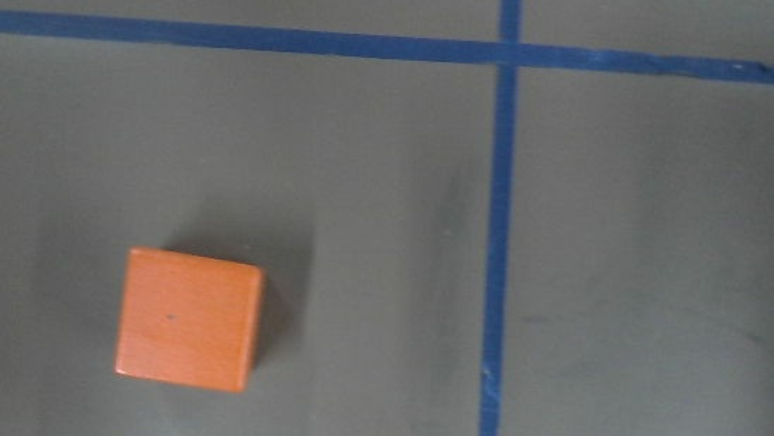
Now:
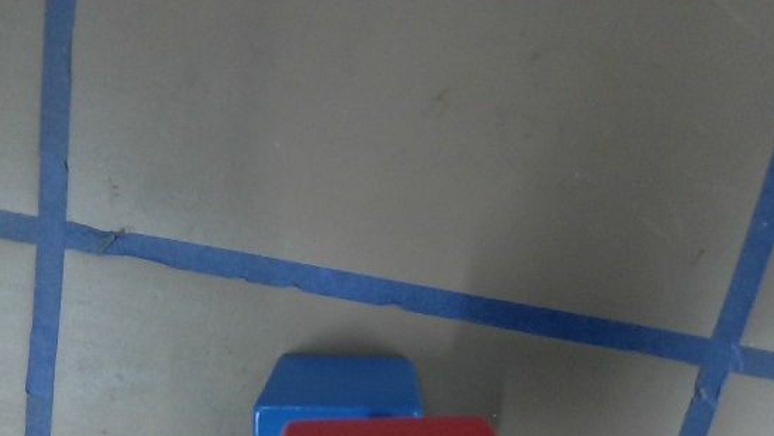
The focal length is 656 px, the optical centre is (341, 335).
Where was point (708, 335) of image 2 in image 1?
out of view
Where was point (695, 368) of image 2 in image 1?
out of view
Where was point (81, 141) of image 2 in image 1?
out of view
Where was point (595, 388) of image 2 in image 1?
out of view
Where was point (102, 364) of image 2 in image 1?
out of view
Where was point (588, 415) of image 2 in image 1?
out of view
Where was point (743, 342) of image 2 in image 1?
out of view
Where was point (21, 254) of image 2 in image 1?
out of view
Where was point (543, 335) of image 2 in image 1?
out of view
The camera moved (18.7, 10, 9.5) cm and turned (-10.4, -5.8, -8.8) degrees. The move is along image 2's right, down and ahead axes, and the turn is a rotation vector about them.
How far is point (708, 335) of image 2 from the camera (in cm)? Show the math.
In image 1: out of view, so can't triangulate
Estimated depth: about 22.6 cm
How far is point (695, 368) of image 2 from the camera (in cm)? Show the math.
In image 1: out of view, so can't triangulate
Estimated depth: about 22.9 cm
